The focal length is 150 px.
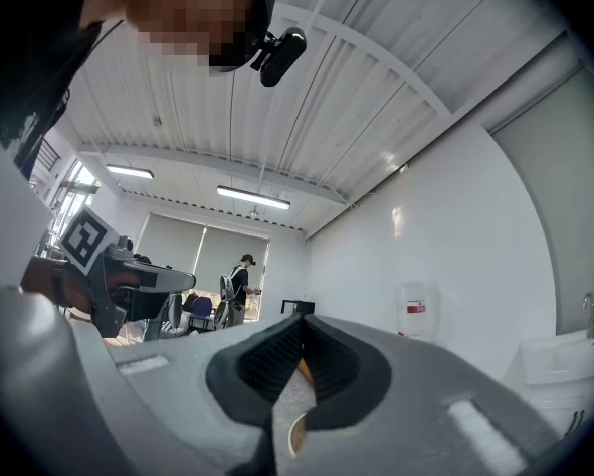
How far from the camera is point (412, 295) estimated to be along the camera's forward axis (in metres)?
1.041

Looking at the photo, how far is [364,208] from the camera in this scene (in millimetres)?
2299

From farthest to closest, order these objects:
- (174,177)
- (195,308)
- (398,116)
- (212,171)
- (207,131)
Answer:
(195,308), (174,177), (212,171), (207,131), (398,116)

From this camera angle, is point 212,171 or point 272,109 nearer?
point 272,109

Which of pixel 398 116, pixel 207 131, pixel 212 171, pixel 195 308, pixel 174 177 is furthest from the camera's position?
pixel 195 308

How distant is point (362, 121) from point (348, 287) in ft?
7.397

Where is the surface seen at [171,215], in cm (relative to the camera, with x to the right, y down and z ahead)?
(-336.9, -59.5, 339.2)

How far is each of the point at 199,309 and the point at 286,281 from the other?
2.180 metres

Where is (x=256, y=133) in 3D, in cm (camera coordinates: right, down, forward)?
(-50.1, -129.3, 163.5)

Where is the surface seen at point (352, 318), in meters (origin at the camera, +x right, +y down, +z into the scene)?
(0.802, 1.173, 1.980)

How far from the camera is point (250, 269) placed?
3792 mm

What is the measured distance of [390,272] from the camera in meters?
1.592

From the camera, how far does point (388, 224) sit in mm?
1767

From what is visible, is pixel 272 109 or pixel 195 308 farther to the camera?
pixel 195 308

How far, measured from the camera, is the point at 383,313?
59.78 inches

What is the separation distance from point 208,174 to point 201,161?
0.513 metres

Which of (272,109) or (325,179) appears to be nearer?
(272,109)

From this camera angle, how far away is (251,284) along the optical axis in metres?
3.691

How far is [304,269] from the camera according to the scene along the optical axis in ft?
13.132

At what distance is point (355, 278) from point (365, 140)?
189.0 cm

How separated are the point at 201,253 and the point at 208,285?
837mm

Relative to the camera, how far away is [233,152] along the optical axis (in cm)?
192.9

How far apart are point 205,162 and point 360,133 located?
2.121m
